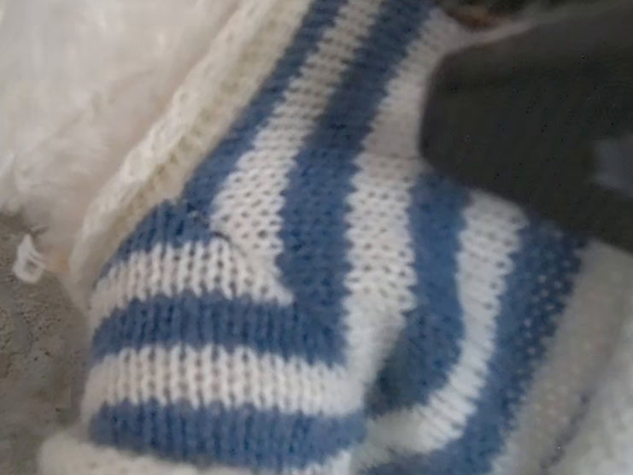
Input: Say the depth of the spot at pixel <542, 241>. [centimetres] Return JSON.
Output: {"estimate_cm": 9}
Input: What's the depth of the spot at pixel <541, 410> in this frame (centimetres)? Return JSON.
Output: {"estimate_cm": 9}
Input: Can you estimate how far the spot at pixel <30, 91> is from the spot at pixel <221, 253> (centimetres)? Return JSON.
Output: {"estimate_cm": 4}
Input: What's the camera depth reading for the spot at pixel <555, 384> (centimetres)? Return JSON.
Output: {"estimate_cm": 9}
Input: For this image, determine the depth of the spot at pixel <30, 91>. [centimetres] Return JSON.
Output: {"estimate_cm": 8}
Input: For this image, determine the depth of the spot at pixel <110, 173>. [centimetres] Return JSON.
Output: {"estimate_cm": 9}
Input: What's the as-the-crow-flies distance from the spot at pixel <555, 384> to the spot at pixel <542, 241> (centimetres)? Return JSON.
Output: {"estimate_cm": 2}
